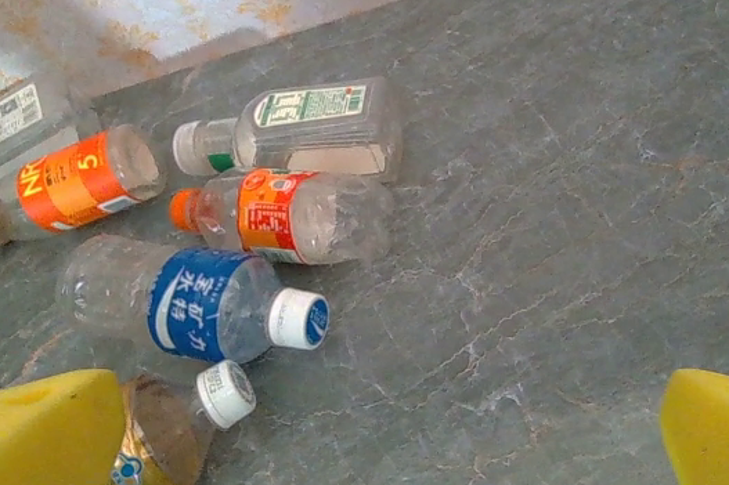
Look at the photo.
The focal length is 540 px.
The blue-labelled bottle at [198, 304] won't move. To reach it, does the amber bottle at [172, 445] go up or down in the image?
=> Up.
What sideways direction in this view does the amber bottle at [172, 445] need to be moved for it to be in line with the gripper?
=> Right.
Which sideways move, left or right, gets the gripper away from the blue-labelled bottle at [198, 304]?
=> Right.
